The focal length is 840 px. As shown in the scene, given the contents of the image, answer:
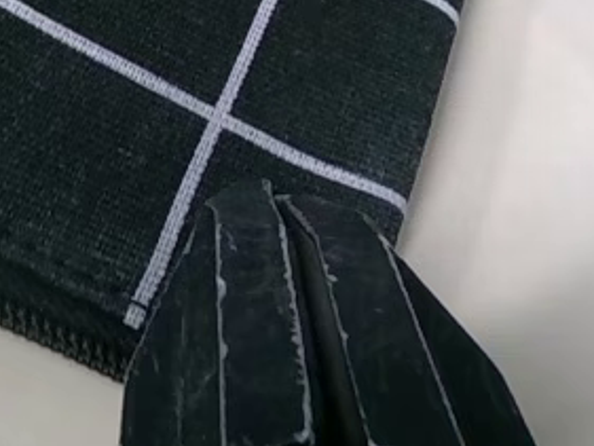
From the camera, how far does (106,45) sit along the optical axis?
10.9cm

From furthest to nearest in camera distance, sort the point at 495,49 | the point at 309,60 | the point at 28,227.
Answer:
1. the point at 495,49
2. the point at 309,60
3. the point at 28,227

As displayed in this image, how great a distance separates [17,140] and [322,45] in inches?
1.92

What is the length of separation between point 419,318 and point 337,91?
5.8 cm

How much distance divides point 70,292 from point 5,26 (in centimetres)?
3.6

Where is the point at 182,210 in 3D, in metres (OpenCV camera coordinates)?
(-0.014, -0.002, 0.105)

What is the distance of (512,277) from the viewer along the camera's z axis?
0.461ft

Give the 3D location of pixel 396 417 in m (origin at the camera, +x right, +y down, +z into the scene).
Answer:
(0.007, 0.014, 0.063)

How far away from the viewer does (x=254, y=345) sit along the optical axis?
67 millimetres

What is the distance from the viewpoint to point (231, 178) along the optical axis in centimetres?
11.0

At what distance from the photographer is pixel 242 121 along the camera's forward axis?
0.374 feet

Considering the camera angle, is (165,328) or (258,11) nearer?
(165,328)

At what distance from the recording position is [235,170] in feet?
0.36

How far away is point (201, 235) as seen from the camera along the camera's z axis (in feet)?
0.28

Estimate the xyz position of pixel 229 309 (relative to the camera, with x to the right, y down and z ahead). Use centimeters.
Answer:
(-0.6, 0.7, 7.0)

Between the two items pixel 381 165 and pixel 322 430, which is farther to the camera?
pixel 381 165

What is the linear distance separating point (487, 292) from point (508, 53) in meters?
0.05

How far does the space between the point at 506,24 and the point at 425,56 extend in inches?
1.41

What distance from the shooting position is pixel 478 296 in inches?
5.38

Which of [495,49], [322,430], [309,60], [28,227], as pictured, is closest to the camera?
[322,430]

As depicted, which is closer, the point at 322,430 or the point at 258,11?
the point at 322,430

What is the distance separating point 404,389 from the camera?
6.5cm
